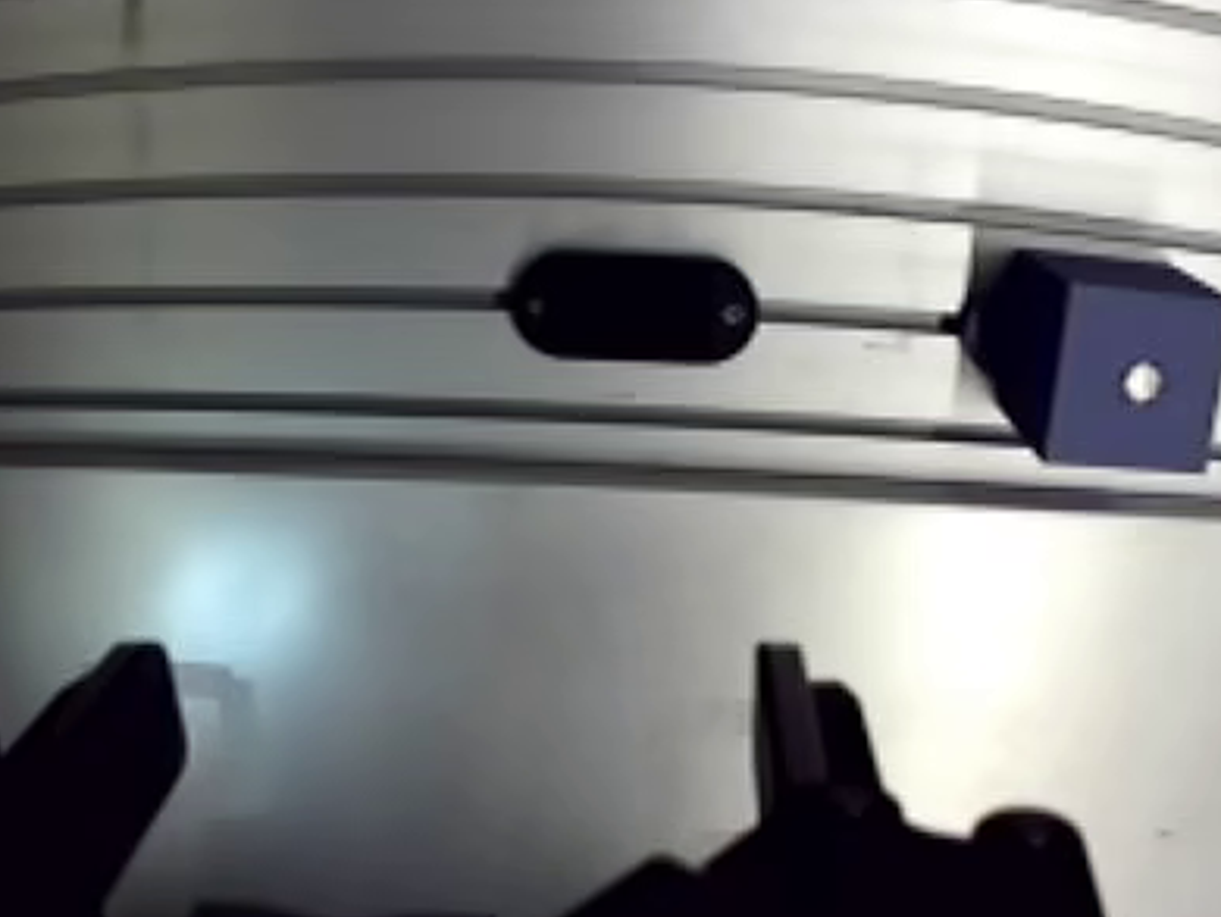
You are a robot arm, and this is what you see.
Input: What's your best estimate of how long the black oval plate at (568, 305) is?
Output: About 4.2 in.
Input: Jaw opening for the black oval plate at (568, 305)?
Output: About 1.7 in.
